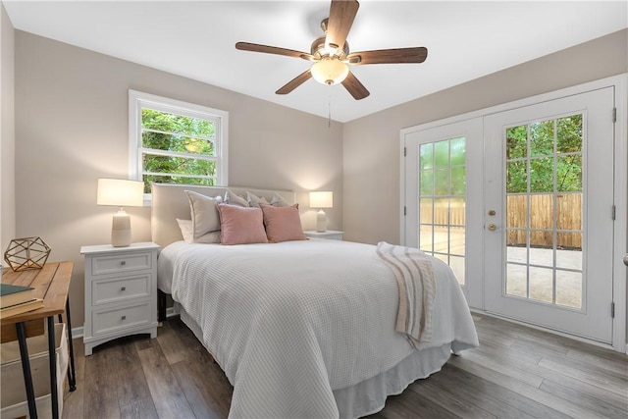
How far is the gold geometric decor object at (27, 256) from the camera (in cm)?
196.8
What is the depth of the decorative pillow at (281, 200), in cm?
322.6
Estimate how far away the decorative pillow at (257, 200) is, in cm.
305.5
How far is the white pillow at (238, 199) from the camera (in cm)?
290.6
